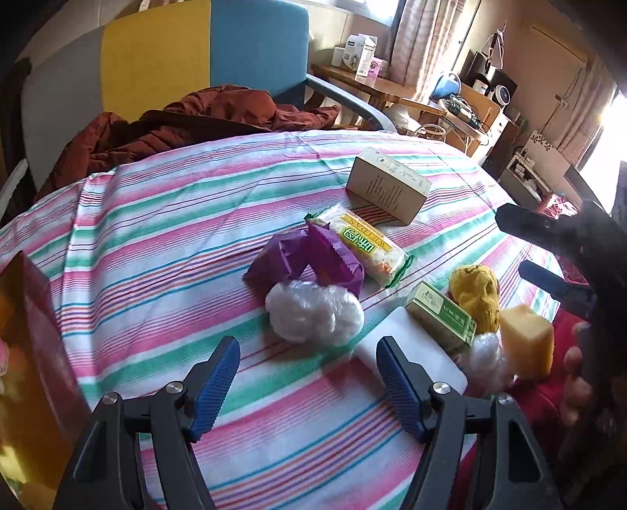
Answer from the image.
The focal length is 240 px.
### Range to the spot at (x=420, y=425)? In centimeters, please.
6.1cm

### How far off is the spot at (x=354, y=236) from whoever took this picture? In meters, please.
0.225m

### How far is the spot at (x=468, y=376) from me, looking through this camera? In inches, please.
6.5in

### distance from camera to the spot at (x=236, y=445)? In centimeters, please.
12.5cm

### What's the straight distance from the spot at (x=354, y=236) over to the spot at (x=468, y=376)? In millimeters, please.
171mm

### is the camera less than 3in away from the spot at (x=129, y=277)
No

